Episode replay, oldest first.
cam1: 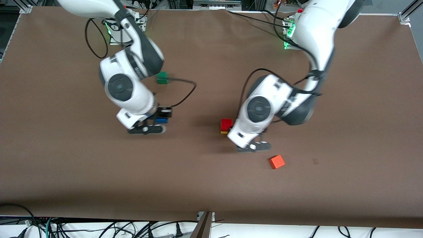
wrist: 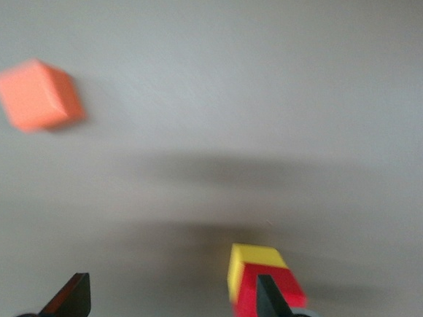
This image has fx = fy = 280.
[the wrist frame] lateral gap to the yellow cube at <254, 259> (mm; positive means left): -77
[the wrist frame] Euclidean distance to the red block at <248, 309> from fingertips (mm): 121
